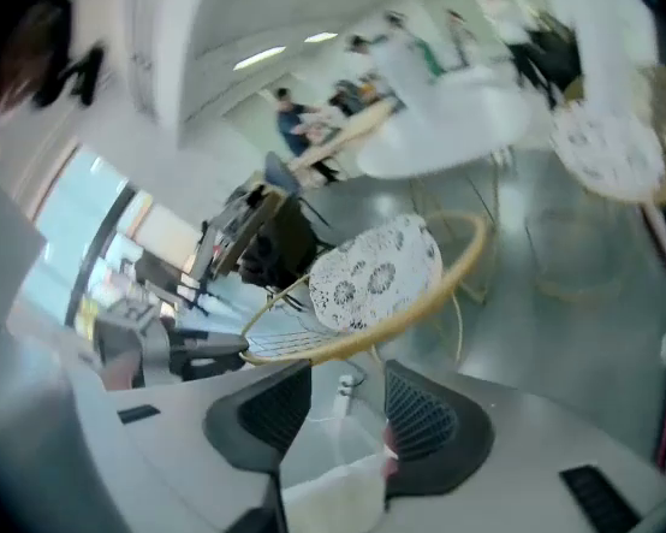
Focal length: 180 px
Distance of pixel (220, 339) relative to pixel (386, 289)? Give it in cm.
About 38.2 cm
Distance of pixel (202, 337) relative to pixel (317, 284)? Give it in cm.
About 43.3 cm
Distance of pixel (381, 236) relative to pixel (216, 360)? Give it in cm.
About 51.7 cm
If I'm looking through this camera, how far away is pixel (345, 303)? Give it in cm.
About 52.6 cm
